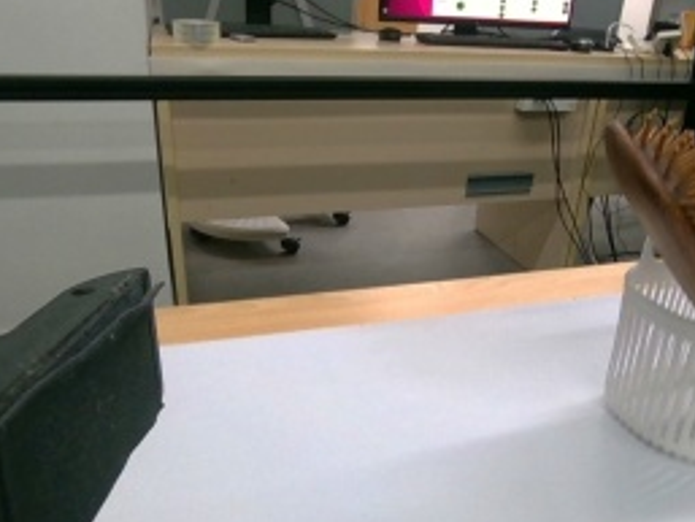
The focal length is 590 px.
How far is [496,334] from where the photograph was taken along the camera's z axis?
0.460m

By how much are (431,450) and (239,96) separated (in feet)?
2.836

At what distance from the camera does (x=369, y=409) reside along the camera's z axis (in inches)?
14.67

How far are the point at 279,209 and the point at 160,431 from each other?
3.943 ft

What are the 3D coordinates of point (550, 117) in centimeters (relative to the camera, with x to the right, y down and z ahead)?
(55.7, -39.3, 158.0)

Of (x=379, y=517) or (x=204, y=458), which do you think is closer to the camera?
(x=379, y=517)

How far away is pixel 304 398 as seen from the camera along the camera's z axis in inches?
14.98

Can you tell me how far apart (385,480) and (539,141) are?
4.792ft

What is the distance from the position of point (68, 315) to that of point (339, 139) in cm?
142.7

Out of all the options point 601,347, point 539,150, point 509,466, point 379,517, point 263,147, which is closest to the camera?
point 379,517

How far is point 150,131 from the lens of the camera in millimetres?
1317

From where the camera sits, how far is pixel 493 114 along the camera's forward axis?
1540mm

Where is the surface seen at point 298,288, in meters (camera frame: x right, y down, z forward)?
(-0.147, 0.082, 1.809)

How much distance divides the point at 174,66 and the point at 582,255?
50.81 inches

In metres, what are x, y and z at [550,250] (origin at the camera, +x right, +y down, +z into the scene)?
(0.646, -0.035, 1.841)

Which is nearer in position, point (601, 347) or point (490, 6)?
point (601, 347)

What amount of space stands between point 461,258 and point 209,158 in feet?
3.268

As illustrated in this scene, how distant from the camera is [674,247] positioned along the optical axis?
0.264m

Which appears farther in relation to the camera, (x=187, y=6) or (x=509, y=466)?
(x=187, y=6)

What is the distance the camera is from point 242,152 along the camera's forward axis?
142.8 centimetres

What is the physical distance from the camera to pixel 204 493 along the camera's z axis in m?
0.308

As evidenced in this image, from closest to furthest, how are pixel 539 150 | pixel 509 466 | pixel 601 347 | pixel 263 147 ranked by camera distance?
pixel 509 466 < pixel 601 347 < pixel 263 147 < pixel 539 150

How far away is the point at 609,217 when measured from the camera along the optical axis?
178.2 centimetres
